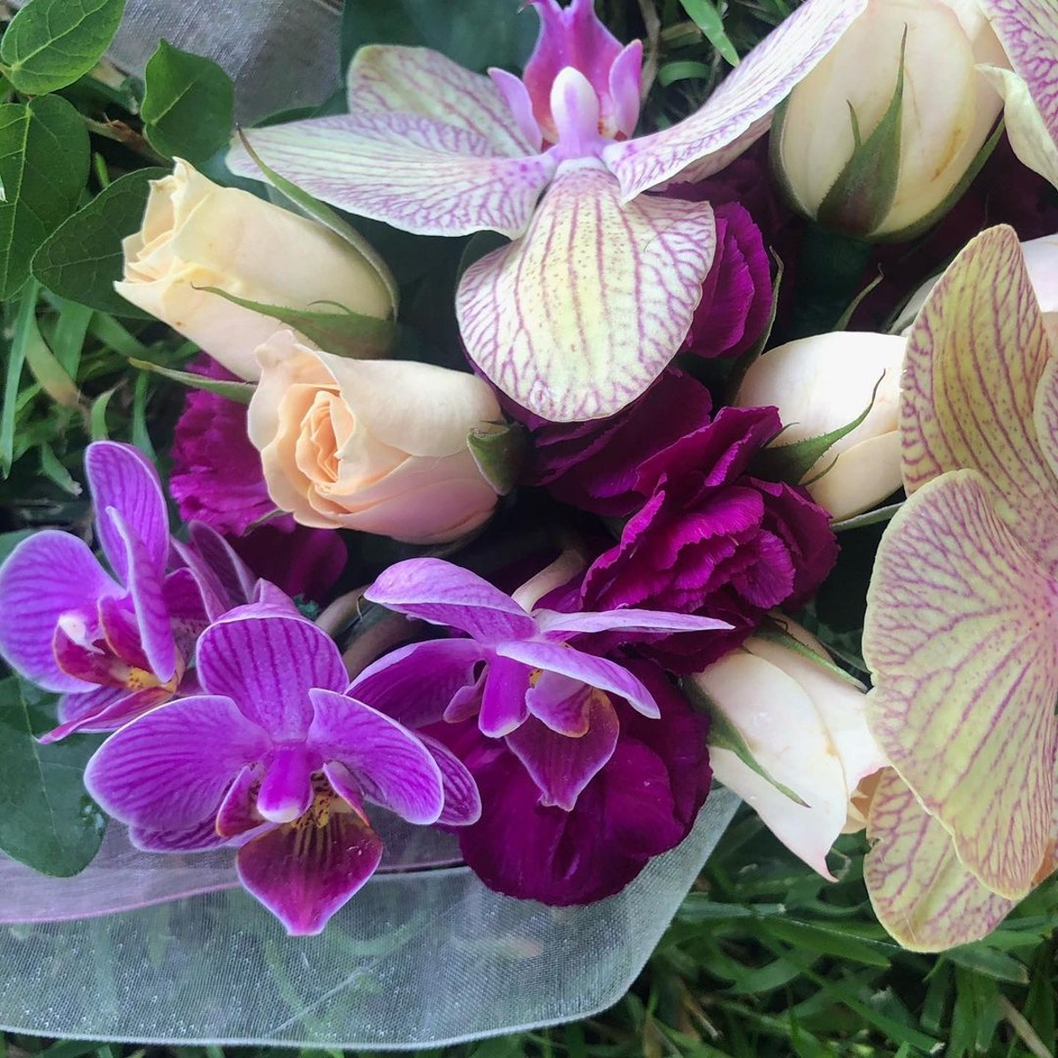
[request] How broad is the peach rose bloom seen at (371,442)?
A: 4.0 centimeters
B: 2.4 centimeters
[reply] B
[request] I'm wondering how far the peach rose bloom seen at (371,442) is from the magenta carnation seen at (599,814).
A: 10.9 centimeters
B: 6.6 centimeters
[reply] B
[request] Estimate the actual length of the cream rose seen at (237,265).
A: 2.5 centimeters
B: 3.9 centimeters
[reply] B
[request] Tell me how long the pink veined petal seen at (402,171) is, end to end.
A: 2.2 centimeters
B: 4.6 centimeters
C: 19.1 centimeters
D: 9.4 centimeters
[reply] B
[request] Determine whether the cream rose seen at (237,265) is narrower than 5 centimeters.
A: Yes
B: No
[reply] A
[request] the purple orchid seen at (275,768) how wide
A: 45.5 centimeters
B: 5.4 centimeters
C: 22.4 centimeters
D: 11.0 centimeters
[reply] B
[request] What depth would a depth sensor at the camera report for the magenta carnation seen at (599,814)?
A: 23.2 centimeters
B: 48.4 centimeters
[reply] A
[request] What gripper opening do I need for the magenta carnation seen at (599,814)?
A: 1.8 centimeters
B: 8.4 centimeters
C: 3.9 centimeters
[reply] C
